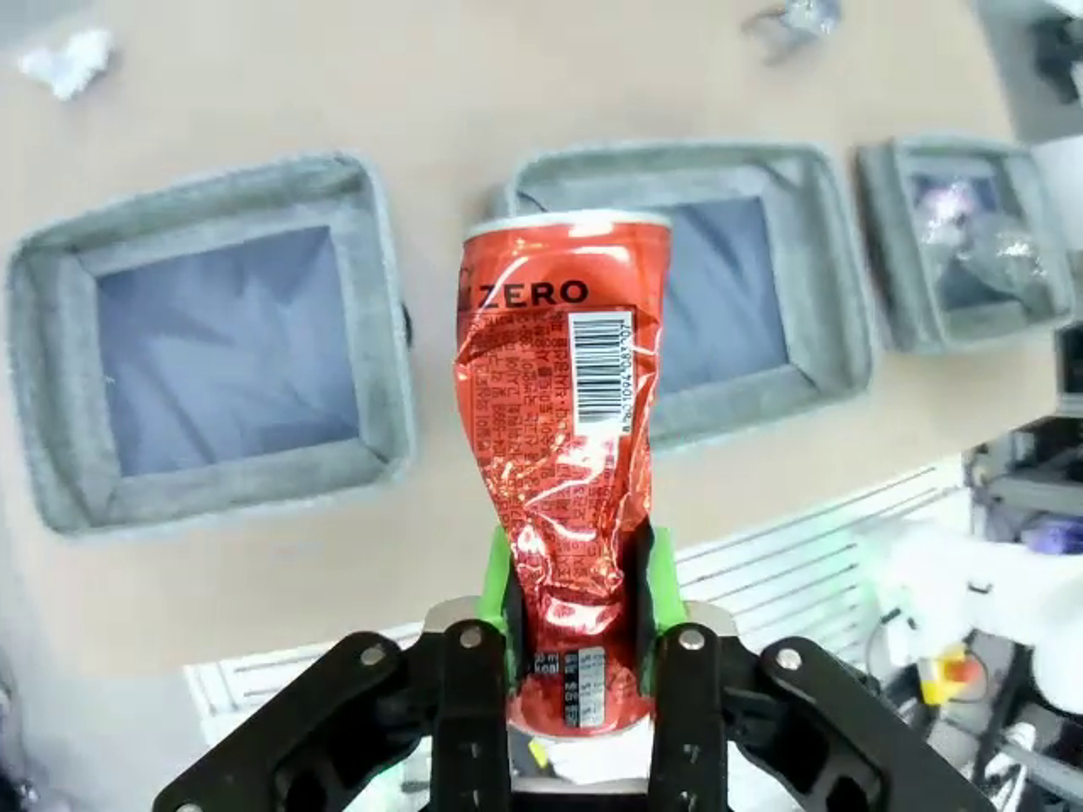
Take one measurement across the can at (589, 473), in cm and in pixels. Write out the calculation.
Real size ≈ 3.8 cm
Endpoints: (480, 470), (649, 476)
Size in pixels = √((649 − 480)² + (476 − 470)²) = 169 px
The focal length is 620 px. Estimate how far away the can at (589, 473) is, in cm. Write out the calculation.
Depth = focal length × real size ÷ size in pixels = 620 × 3.8 ÷ 169 = 13.9 cm
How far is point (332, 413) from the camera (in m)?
0.434
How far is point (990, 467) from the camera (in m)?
1.652
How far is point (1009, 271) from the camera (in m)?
0.546
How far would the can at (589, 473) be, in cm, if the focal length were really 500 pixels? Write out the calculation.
Depth = focal length × real size ÷ size in pixels = 500 × 3.8 ÷ 169 = 11.2 cm
